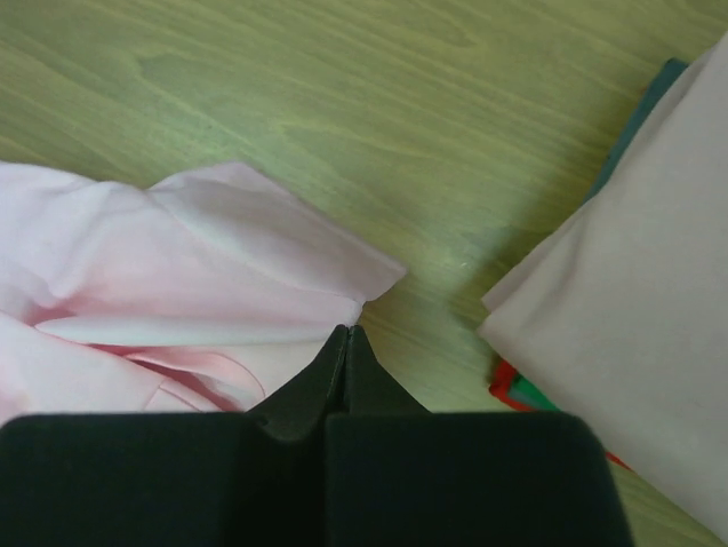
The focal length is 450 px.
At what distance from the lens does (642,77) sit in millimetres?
266

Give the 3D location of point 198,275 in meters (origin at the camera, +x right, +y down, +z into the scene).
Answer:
(-0.102, 0.001, 0.276)

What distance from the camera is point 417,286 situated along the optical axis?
28.7 centimetres

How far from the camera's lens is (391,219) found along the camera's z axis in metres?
0.28

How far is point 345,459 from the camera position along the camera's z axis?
1.27 inches

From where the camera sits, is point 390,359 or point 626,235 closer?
point 626,235

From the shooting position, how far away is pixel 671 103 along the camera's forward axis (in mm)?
200

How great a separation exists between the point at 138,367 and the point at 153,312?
3.5 centimetres

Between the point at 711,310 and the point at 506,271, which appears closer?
the point at 711,310

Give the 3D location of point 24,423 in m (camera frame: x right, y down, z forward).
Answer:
(-0.026, 0.011, 0.034)

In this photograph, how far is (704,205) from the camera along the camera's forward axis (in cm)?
19.2

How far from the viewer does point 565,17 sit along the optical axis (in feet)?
0.88

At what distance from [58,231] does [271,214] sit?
0.14 m

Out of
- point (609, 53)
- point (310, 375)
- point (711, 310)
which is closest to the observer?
point (310, 375)

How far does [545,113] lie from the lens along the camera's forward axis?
272 mm

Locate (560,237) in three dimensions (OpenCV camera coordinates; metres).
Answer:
(0.098, -0.018, 0.223)

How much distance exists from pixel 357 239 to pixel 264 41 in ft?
0.46

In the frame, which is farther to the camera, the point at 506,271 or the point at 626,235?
the point at 506,271

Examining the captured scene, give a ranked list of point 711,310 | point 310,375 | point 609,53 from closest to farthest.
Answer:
point 310,375, point 711,310, point 609,53

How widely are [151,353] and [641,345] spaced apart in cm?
27.0

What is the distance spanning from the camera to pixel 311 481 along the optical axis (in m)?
0.05

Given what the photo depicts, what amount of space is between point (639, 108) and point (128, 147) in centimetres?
31.1

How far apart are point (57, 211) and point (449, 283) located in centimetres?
25.5
